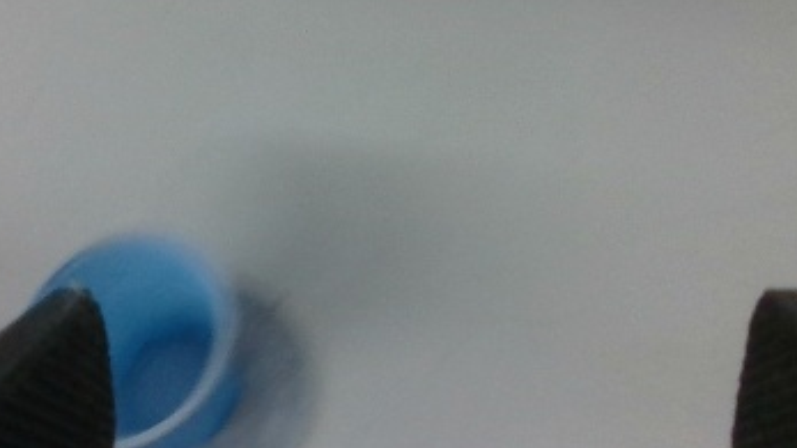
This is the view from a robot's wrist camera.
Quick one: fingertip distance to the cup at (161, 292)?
283mm.
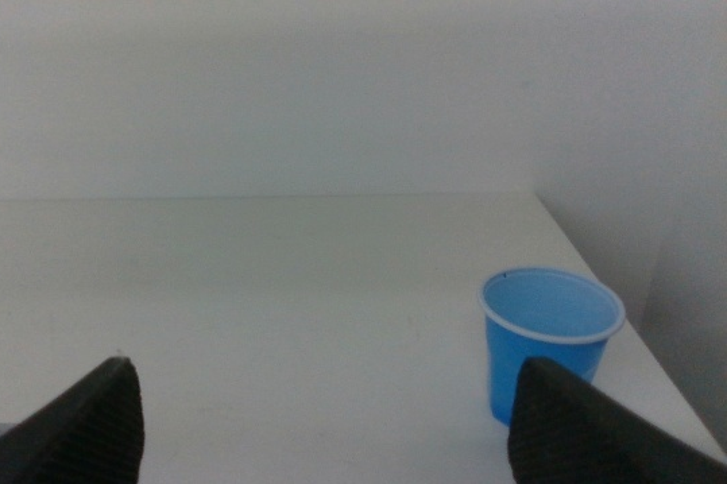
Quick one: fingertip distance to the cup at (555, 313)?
268mm.
